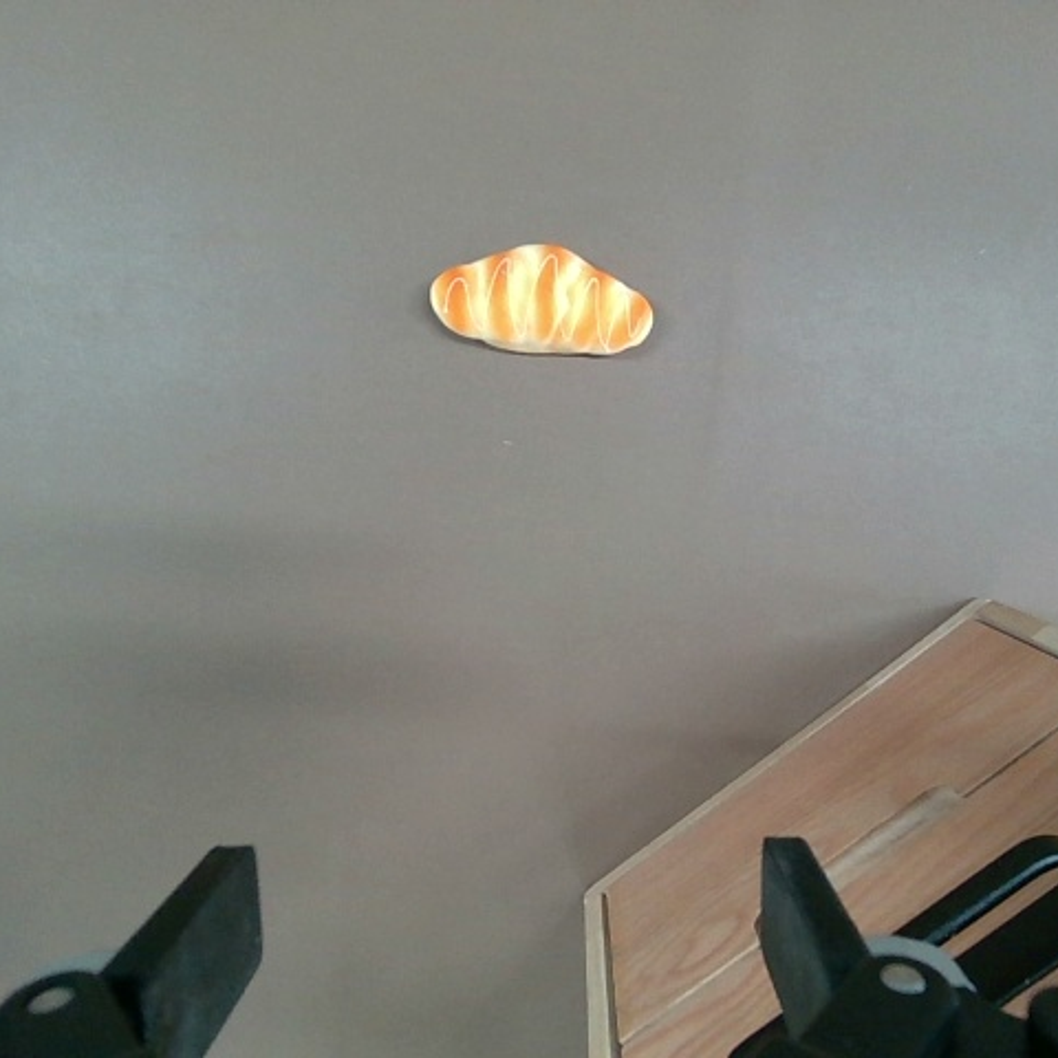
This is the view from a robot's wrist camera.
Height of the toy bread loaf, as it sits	33 mm
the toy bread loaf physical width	63 mm
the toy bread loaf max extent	127 mm
